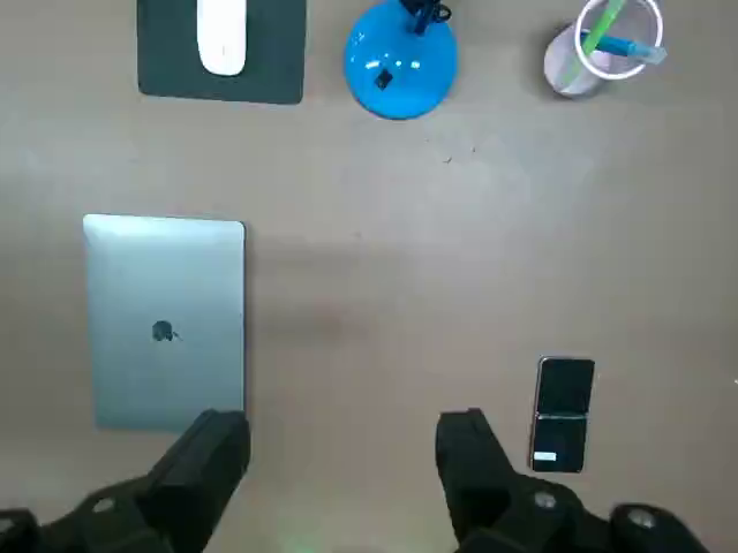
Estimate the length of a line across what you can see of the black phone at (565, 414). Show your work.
Real size ≈ 7.6 cm
Endpoints: (534, 411), (587, 417)
Size in the image = sqrt((587 - 534)^2 + (417 - 411)^2) = 53 px
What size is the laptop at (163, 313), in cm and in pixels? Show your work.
Real size ≈ 29.8 cm
Endpoints: (162, 429), (164, 218)
Size in the image = sqrt((164 - 162)^2 + (429 - 218)^2) = 211 px
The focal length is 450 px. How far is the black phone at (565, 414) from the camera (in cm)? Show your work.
Distance = focal length * real size / size in the image = 450 * 7.6 / 53 = 64.5 cm
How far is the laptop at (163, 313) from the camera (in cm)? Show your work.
Distance = focal length * real size / size in the image = 450 * 29.8 / 211 = 63.6 cm
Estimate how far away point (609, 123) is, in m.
0.562
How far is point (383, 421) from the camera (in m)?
0.632
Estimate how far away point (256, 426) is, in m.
0.633
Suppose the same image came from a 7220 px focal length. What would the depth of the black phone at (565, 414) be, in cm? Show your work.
Distance = focal length * real size / size in the image = 7220 * 7.6 / 53 = 1035.3 cm
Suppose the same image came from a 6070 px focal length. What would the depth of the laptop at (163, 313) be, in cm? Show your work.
Distance = focal length * real size / size in the image = 6070 * 29.8 / 211 = 857.3 cm
